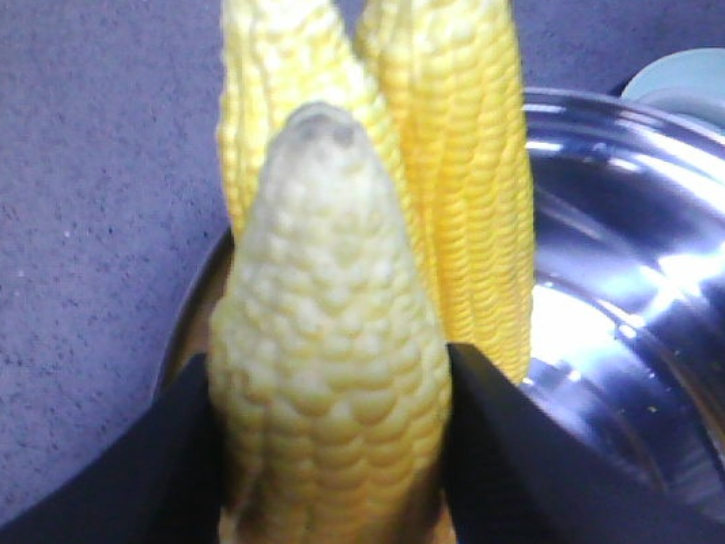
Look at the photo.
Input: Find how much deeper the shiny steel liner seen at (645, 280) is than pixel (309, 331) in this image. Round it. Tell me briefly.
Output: Just about 18 cm.
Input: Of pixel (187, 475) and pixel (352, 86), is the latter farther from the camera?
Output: yes
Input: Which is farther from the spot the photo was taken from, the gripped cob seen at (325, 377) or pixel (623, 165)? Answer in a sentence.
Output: It's pixel (623, 165).
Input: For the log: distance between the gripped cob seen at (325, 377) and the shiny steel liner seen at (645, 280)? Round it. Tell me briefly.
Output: About 21 cm, straight-line.
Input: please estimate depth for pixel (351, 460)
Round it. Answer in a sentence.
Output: It's about 10 cm away.
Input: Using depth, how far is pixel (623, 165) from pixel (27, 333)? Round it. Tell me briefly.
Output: About 26 cm apart.
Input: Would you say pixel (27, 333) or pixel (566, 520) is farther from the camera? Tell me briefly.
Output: Pixel (27, 333), I'd say.
